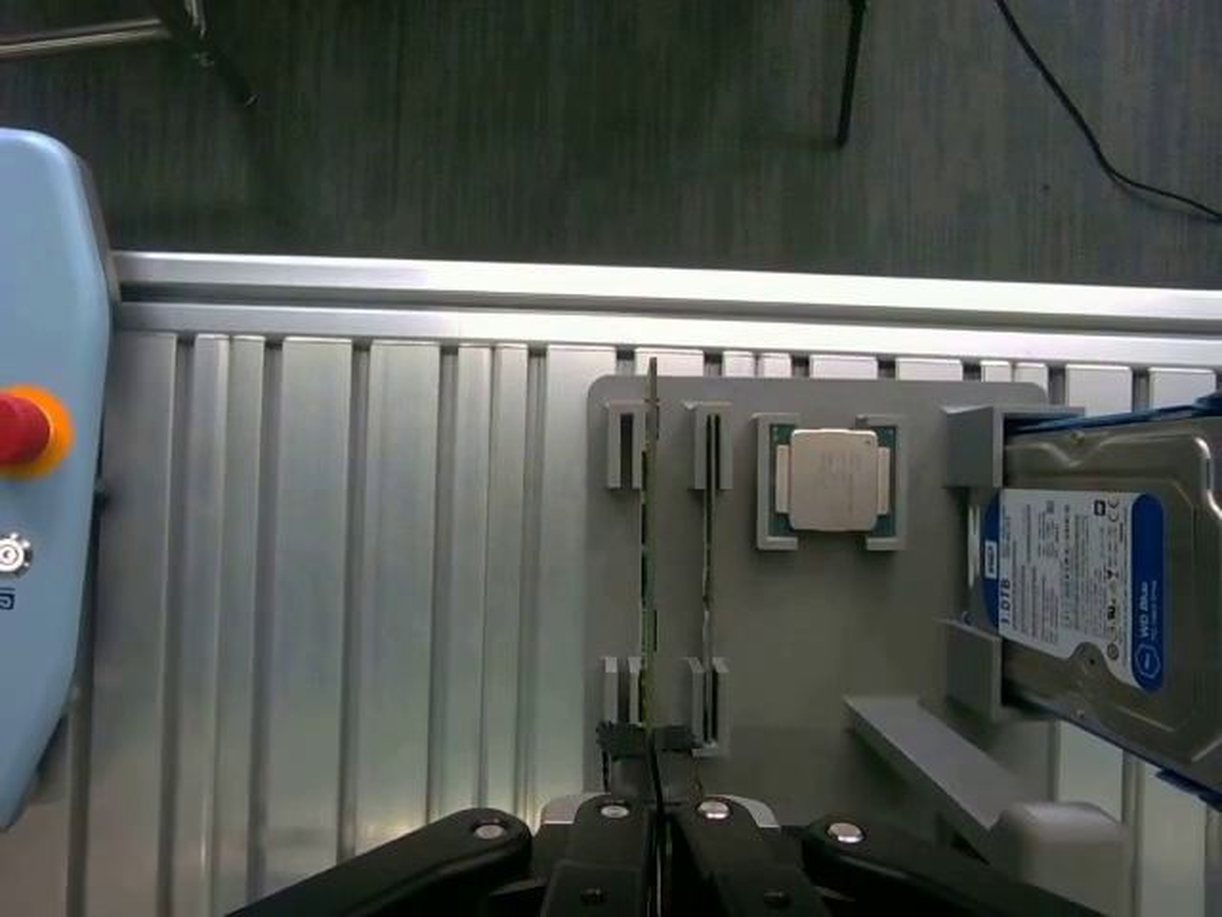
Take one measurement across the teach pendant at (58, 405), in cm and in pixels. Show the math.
Actual span ≈ 24.0 cm
Endpoints: (58, 142), (58, 723)
Apparent span = 723 - 142 = 581 px
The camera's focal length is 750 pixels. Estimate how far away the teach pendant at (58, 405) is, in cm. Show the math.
Distance = focal length × actual span / apparent span = 750 × 24.0 / 581 = 31.0 cm
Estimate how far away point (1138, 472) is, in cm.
22.7
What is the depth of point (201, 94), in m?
1.165
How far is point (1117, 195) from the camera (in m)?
1.208
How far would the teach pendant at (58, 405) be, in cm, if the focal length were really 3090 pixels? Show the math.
Distance = focal length × actual span / apparent span = 3090 × 24.0 / 581 = 127.6 cm
